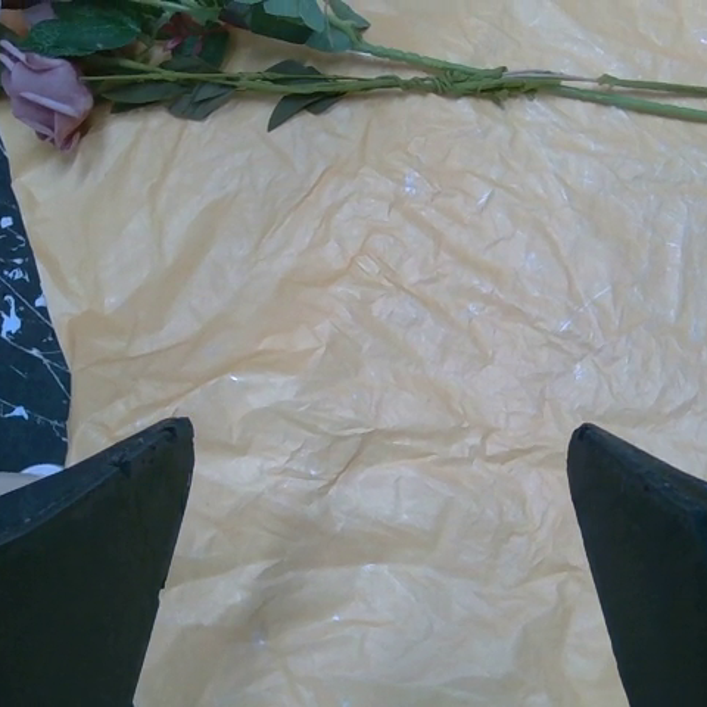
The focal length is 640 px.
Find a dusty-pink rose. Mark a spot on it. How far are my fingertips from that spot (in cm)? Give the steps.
Where the fingertips would meet: at (377, 435), depth ≈ 14.9 cm
Dusty-pink rose: at (49, 96), depth ≈ 30.3 cm
Forward = object depth − fingertip depth = 30.3 − 14.9 = 15.4 cm
Right of the fingertips ≈ -16.1 cm
Down from the fingertips ≈ -14.4 cm
Straight-line distance = √(forward² + right² + down²) = √(15.4² + (-16.1)² + (-14.4)²) = 26.5 cm
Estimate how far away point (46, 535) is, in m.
0.09
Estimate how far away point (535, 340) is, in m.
0.33
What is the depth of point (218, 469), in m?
0.30
